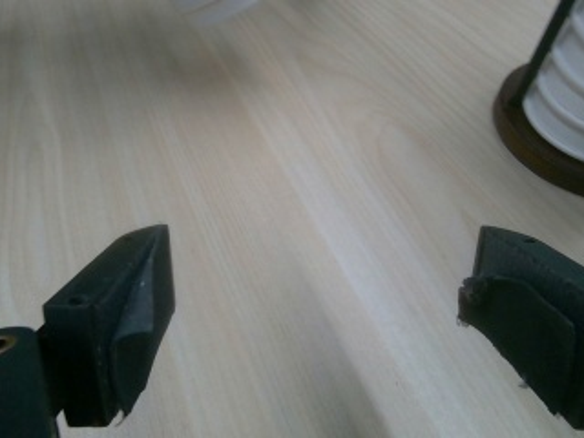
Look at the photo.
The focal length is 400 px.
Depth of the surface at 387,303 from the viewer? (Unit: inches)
About 6.8 inches.
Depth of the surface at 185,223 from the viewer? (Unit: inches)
About 7.8 inches.
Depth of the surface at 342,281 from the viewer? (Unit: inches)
About 7.1 inches.
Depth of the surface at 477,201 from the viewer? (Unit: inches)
About 8.0 inches.
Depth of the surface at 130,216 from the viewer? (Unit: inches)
About 7.9 inches.
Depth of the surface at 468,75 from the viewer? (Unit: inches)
About 10.2 inches.
